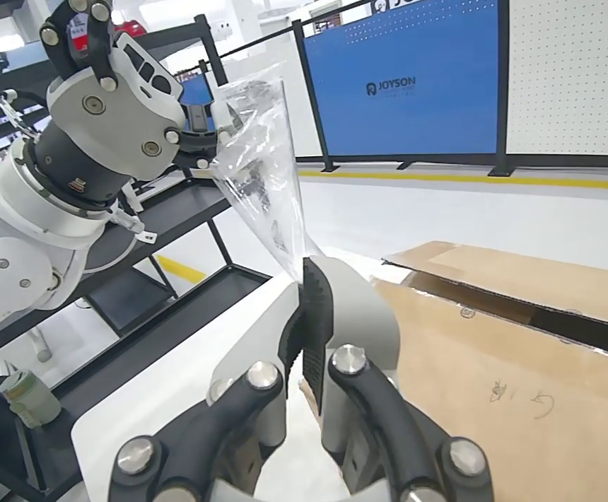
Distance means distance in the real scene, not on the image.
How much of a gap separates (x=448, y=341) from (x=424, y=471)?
19.8 centimetres

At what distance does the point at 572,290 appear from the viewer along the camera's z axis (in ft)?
0.788

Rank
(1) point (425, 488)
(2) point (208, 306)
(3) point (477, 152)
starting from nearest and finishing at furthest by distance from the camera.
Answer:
(1) point (425, 488) < (2) point (208, 306) < (3) point (477, 152)

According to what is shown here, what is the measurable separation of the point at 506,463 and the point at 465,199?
210.3 cm

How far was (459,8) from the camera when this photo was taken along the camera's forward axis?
77.20 inches

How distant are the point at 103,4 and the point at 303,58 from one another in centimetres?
300.7

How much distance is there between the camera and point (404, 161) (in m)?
2.745

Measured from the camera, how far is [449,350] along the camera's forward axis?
0.779 feet

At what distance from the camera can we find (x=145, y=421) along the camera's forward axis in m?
0.482

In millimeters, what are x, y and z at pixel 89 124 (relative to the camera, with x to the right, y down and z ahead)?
(-125, -72, 199)

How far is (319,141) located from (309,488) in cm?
304.6

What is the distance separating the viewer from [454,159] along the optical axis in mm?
2462

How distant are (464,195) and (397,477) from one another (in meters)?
2.286

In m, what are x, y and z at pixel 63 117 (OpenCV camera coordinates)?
(-0.135, -0.074, 0.193)

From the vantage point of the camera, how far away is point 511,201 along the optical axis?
1902 millimetres

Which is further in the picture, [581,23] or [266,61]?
[266,61]

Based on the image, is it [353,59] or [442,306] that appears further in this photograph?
[353,59]

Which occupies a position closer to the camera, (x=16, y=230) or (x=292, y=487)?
(x=16, y=230)

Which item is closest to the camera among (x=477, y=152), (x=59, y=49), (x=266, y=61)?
(x=59, y=49)

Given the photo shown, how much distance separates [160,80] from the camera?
262 mm

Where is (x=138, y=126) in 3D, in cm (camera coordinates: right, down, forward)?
(-10.2, -7.4, 21.1)

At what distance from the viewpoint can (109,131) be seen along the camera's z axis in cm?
20.6

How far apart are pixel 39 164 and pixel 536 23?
2.355 m
